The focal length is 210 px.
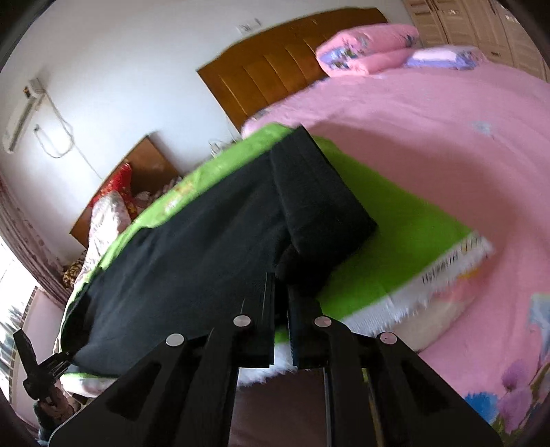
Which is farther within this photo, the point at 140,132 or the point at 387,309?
the point at 140,132

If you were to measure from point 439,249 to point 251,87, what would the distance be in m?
1.581

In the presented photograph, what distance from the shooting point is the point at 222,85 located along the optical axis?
1.255 metres

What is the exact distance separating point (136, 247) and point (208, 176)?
22.6 cm

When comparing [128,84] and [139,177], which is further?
[139,177]

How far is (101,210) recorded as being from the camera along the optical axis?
4.115 feet

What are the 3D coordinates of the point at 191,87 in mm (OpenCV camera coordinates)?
(-665, -1096, 1296)

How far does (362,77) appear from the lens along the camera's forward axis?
874 mm

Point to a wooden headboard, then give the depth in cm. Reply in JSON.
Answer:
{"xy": [275, 69], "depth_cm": 122.8}

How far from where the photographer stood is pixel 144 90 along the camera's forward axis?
3.871 feet

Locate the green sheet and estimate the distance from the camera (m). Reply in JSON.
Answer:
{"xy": [406, 248], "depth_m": 0.123}

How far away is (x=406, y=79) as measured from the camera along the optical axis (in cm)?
60.6

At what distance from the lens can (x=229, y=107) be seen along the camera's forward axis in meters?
1.355

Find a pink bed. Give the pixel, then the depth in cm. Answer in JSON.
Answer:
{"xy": [447, 130], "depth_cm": 30.0}

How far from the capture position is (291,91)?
132.4cm

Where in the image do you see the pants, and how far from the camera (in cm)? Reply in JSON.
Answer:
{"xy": [206, 248], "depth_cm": 21.7}

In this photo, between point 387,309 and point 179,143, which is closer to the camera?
point 387,309

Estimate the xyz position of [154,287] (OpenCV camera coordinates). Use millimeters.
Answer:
(-148, 72, 220)

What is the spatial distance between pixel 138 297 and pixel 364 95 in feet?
2.937

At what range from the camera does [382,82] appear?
69.0 centimetres
